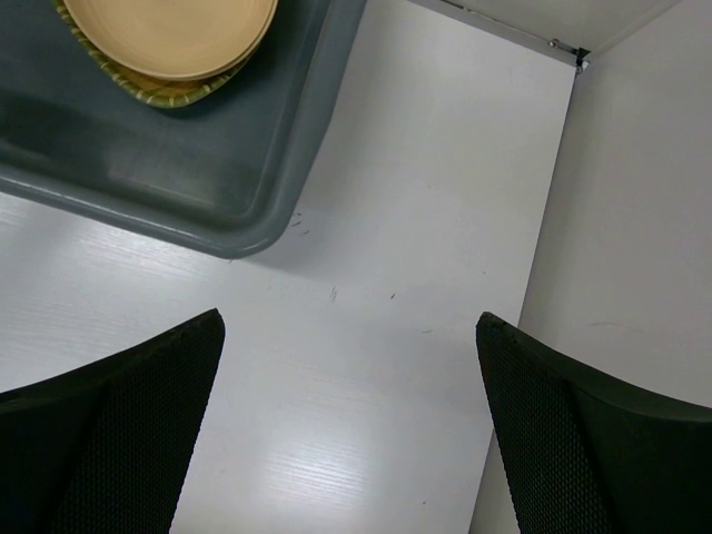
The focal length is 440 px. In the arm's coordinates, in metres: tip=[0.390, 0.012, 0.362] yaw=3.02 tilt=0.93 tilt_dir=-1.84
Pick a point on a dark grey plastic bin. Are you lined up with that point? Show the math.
Dark grey plastic bin: pixel (206, 177)
Going straight down, the gripper lands at: (302, 294)
Offset right in the image ≈ -0.103 m
Offset up in the image ≈ 0.125 m
Image right, in the arm's axes = (cos(yaw), sin(yaw)) = (cos(3.02), sin(3.02)) = (-0.993, 0.121)
Image up, in the arm's axes = (-sin(yaw), cos(yaw)) = (-0.121, -0.993)
Move = offset right * image right + offset up * image up = -0.103 * (-0.993, 0.121) + 0.125 * (-0.121, -0.993) = (0.087, -0.137) m
Goal = tip + move = (0.390, 0.012) + (0.087, -0.137) = (0.477, -0.125) m
Distance to move = sqrt(0.087^2 + (-0.137)^2) = 0.162 m
Lined up (within 0.02 m)? 0.162 >= 0.02, so no
